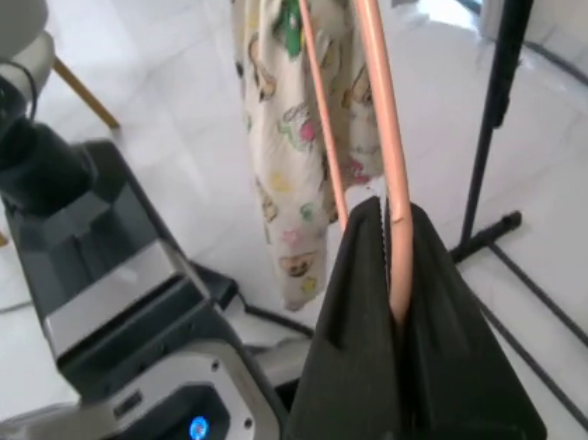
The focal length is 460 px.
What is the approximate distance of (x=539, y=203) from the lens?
123.9 cm

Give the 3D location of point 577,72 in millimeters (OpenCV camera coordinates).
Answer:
(994, -522, 1483)

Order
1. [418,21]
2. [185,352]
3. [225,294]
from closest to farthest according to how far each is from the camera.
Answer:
[185,352], [225,294], [418,21]

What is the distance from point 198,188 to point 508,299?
39.00 inches

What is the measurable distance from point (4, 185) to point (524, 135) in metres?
1.386

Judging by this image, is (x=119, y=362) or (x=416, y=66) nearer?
(x=119, y=362)

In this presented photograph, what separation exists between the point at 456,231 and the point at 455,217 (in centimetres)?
4.9

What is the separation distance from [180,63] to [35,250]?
61.81 inches

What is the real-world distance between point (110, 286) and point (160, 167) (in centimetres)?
118.4

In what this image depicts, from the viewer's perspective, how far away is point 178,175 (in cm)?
156.6

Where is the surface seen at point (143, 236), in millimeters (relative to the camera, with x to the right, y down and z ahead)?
(-159, 17, 509)

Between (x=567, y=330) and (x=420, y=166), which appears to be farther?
(x=420, y=166)

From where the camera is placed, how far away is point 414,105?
155.8 cm

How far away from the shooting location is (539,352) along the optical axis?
1.006m

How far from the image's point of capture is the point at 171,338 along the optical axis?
0.463 meters

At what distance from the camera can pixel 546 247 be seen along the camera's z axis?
115.6 cm

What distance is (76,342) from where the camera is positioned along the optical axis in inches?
17.99

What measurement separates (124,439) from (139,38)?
2063 mm

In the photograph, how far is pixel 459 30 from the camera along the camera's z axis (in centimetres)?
174.1

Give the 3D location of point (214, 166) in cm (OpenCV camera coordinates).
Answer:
(-26.0, -18.1, 155.5)

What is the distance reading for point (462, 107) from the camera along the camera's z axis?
59.45 inches

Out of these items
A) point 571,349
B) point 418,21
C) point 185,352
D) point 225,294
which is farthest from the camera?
point 418,21

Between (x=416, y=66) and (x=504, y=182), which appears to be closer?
(x=504, y=182)
